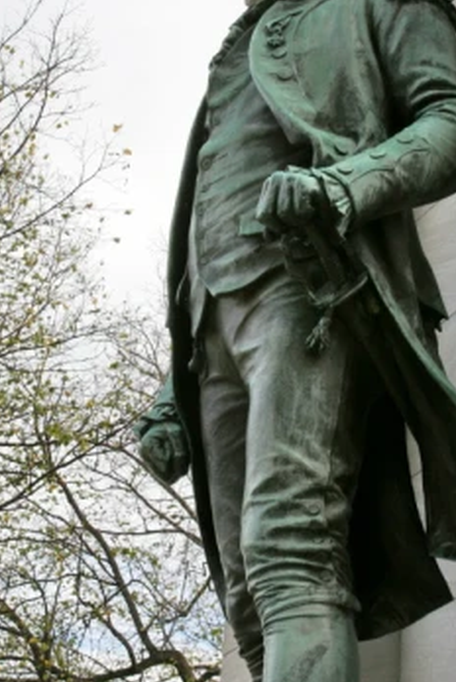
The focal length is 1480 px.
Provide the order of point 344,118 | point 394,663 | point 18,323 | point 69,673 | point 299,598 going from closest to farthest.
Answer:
point 299,598
point 344,118
point 394,663
point 18,323
point 69,673

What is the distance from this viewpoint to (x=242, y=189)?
14.7 ft

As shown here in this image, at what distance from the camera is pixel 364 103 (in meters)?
4.36

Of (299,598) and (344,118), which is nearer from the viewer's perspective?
(299,598)

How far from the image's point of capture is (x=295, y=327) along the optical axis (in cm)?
408

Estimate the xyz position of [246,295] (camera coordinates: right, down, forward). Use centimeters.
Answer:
(5, -13, 425)

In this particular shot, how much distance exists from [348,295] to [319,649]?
3.08ft

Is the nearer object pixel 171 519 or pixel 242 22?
pixel 242 22

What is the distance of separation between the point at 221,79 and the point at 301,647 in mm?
2099

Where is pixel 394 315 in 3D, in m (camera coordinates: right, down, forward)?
(0.44, -0.07, 3.92)

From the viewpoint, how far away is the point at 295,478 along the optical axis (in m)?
3.86

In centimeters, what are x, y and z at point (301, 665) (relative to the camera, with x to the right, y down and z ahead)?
(18, 79, 359)

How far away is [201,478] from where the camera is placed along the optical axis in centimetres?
466

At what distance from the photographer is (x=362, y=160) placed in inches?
154

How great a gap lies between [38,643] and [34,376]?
13.8 feet

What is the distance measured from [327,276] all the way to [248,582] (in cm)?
85

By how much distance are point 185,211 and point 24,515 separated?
13820 millimetres

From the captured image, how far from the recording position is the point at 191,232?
474 centimetres

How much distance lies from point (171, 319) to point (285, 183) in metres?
1.00

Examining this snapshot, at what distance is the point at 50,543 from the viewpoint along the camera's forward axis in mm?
18561

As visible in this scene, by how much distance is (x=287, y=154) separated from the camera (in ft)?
14.8

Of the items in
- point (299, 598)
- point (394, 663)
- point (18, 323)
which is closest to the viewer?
point (299, 598)

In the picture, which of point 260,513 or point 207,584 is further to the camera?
point 207,584
